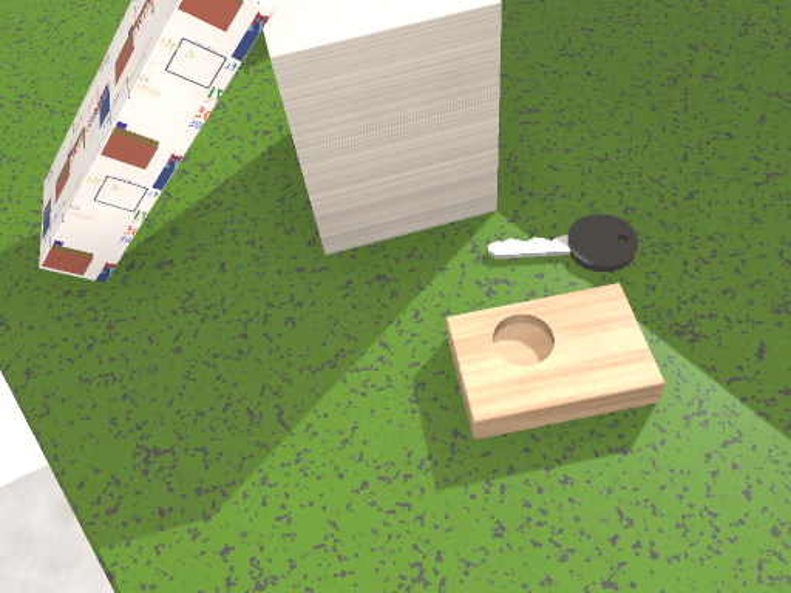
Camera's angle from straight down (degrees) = 36 degrees
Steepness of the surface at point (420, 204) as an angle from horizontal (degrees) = 90 degrees
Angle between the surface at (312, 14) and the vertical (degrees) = 90 degrees
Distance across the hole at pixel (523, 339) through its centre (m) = 0.021 meters
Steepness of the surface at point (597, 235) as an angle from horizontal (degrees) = 0 degrees
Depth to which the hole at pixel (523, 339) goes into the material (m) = 0.006 meters
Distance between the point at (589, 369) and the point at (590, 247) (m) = 0.062 meters
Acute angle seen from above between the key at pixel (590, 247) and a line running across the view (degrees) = 9 degrees
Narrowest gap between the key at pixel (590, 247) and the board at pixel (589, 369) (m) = 0.015 meters
